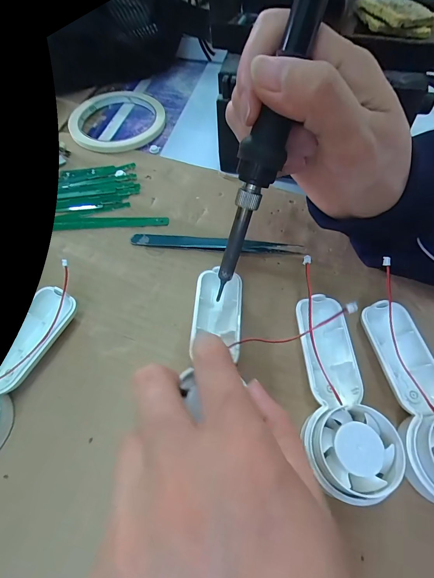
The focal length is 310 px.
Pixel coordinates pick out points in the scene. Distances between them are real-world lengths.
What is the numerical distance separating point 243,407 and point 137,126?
30.9 cm

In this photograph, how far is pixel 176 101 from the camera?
1.125 feet

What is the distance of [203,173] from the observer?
11.05 inches

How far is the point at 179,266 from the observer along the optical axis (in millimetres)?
231

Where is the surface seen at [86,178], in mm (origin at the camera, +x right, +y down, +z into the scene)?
(-115, -97, 273)

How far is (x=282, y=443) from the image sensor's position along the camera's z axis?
0.454 feet

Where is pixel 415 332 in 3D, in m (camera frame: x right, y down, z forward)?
(0.124, 0.027, 0.193)

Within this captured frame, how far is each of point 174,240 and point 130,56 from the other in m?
0.24

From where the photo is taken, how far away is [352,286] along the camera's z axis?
0.740 feet

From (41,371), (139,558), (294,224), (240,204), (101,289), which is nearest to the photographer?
(139,558)

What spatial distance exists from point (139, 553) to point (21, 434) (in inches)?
4.90

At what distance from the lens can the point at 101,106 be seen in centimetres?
33.5

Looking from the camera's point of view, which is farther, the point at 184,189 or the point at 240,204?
the point at 184,189

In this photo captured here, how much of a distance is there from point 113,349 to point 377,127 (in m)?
0.19

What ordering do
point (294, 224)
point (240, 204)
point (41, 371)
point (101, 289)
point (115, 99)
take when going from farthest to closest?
1. point (115, 99)
2. point (294, 224)
3. point (101, 289)
4. point (41, 371)
5. point (240, 204)

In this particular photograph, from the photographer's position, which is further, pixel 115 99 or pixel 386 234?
pixel 115 99

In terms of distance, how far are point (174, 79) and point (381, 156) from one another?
312 mm

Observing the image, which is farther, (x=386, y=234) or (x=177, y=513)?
(x=386, y=234)

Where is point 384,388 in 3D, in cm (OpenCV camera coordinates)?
(10.3, 6.2, 19.1)

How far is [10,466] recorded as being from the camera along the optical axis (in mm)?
171

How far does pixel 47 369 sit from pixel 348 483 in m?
0.18

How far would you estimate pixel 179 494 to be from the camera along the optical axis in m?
0.10

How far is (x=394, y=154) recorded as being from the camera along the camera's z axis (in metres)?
0.14
